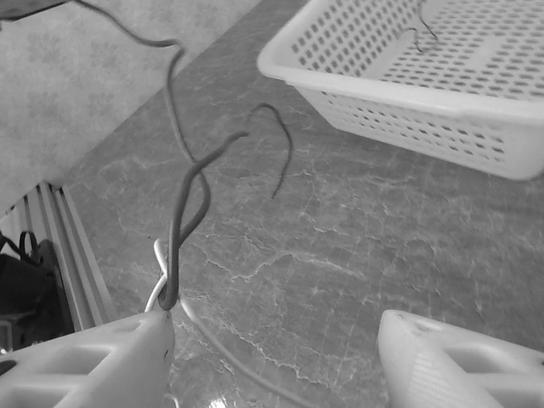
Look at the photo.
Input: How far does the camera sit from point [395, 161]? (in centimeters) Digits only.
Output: 30.4
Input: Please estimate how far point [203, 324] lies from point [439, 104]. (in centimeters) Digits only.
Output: 24.5
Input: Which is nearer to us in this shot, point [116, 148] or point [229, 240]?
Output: point [229, 240]
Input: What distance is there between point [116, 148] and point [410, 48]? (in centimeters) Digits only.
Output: 48.6
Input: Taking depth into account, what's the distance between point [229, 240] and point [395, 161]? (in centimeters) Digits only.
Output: 17.8
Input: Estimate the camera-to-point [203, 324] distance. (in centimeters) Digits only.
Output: 28.7
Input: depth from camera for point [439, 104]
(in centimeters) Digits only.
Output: 18.0
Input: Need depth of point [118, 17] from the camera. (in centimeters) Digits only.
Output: 60.2
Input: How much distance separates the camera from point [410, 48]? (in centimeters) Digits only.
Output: 37.9
